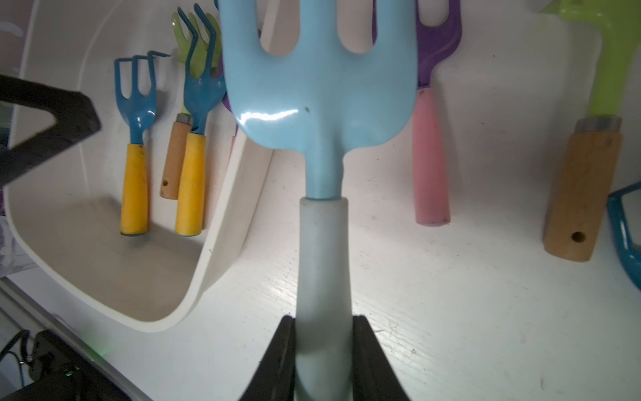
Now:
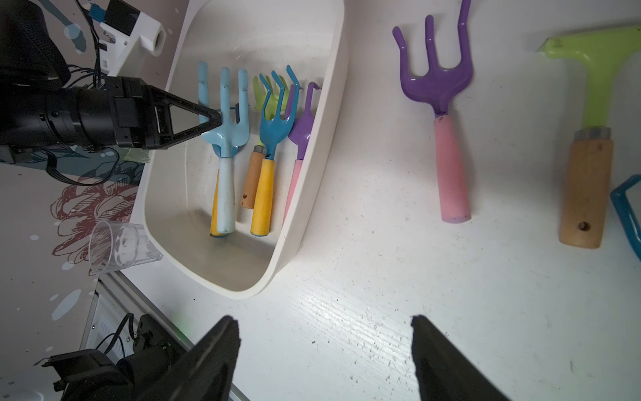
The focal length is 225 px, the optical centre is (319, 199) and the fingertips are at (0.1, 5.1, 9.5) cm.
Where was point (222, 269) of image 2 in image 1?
[136, 283]
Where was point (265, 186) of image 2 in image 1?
[193, 171]
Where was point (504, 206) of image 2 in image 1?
[487, 205]
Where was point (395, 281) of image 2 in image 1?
[357, 291]
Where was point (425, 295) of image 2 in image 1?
[391, 307]
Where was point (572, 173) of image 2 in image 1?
[570, 171]
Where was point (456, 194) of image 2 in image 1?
[435, 192]
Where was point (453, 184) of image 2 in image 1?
[431, 178]
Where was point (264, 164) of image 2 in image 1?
[190, 140]
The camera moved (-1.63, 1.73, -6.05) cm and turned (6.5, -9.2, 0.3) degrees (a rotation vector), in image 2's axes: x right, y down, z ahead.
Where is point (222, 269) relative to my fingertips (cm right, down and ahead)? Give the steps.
In image 1: (136, 283)
Lens distortion: small
Corrected for the turn = (136, 283) rotated by (-6.5, 9.2, -0.3) degrees = (183, 303)
Shift in x = 183 − 222 = -39 px
Pixels from centre = 183 − 319 = -136 px
Depth = (focal length × move right − pixels from centre × move ahead) / shift = (225 × (-1.63) − (-136) × (-6.05)) / (-39) = (-366.75 − 822.8) / (-39) = -1189.55 / (-39) = 30.5 cm
Right of the camera ≈ -13.2 cm
Down from the camera ≈ 8.9 cm
Offset = (right, down, depth) − fingertips = (-13.2, 8.9, 30.5) − (0.1, 5.1, 9.5) = (-13.3, 3.8, 21.0) cm
Would the fingertips close on that exact spot? no
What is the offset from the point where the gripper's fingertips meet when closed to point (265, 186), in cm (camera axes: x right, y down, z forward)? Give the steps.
In image 1: (193, 171)
Lens distortion: small
Corrected for the turn = (193, 171) rotated by (-6.5, 9.2, -0.3) degrees = (238, 198)
Shift in x = 238 − 265 = -27 px
Pixels from centre = 238 − 319 = -81 px
Depth = (focal length × move right − pixels from centre × move ahead) / shift = (225 × (-1.63) − (-81) × (-6.05)) / (-27) = (-366.75 − 490.05) / (-27) = -856.8 / (-27) = 31.7 cm
Right of the camera ≈ -7.6 cm
Down from the camera ≈ -1.6 cm
Offset = (right, down, depth) − fingertips = (-7.6, -1.6, 31.7) − (0.1, 5.1, 9.5) = (-7.7, -6.7, 22.2) cm
Would the fingertips close on that exact spot? no
